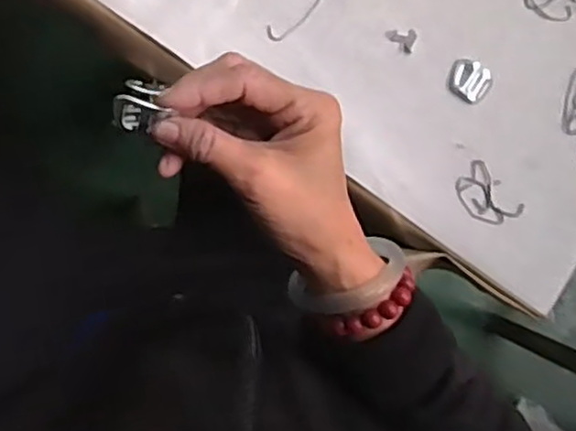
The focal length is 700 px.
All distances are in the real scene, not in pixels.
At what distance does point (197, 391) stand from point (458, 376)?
0.505 ft

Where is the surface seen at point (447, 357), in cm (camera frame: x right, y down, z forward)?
(8.4, 7.4, 40.4)

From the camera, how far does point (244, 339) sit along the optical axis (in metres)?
0.359

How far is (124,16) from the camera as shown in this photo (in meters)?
0.458

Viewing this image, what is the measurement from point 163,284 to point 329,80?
188mm

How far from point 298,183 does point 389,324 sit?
97mm

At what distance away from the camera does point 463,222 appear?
21.04 inches

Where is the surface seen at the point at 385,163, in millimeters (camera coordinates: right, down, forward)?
(69, -40, 518)

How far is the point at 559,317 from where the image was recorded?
152.6 cm

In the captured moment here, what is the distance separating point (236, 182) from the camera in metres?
0.321

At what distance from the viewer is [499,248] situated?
545mm

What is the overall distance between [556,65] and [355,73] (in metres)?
0.161

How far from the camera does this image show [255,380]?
1.134 feet

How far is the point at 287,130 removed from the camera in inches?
12.95

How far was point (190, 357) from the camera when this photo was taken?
13.32 inches

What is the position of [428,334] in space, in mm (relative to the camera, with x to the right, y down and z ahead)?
(74, 62, 403)
